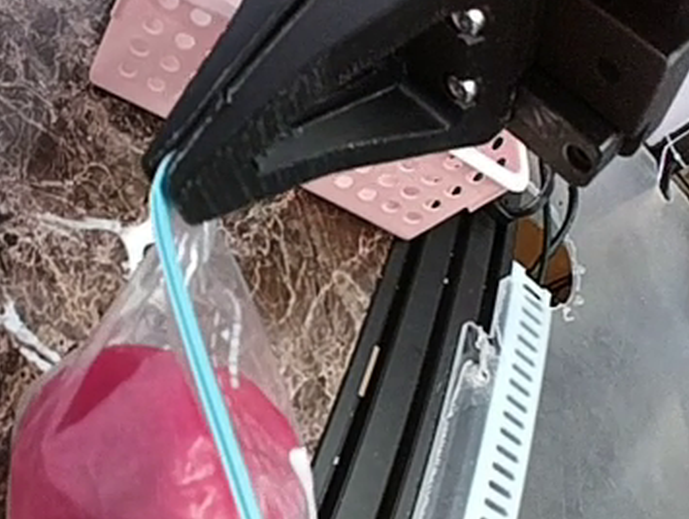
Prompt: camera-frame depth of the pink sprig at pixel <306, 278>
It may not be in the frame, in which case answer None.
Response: None

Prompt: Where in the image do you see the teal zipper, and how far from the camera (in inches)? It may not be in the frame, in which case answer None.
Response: <210, 387>, 4.1 in

